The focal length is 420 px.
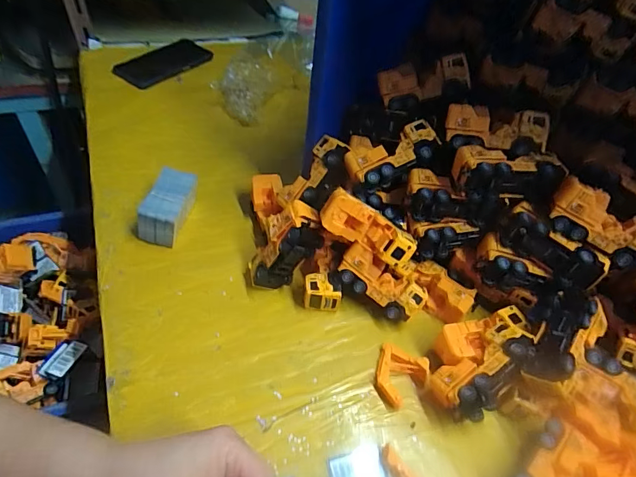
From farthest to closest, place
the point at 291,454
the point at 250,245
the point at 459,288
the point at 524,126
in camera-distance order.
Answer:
the point at 250,245 → the point at 459,288 → the point at 524,126 → the point at 291,454

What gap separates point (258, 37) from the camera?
0.814 meters

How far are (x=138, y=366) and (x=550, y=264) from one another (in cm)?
40.0

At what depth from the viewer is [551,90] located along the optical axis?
1.402ft

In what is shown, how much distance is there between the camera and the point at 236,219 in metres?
0.531

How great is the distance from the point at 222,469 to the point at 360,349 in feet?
0.641

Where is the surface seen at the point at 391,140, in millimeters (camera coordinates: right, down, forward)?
(85, -114, 483)

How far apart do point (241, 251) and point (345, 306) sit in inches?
5.51

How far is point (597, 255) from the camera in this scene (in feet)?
1.243

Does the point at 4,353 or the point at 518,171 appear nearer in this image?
the point at 518,171

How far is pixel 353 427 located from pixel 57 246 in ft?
1.634

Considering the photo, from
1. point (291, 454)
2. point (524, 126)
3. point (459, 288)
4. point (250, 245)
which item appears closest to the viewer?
point (291, 454)

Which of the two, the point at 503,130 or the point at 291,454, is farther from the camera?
the point at 503,130

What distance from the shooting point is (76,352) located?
503 millimetres

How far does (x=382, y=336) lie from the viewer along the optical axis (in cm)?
44.4

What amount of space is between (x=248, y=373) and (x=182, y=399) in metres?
0.062

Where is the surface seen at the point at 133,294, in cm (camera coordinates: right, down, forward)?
(-19.2, 5.8, 44.2)

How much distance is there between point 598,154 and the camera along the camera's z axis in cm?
39.8

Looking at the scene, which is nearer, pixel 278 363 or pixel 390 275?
pixel 278 363

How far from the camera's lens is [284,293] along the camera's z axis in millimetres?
464

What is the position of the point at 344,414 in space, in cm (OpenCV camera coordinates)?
(2.5, 16.4, 39.0)

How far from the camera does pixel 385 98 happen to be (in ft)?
1.518

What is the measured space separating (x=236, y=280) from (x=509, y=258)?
0.943ft
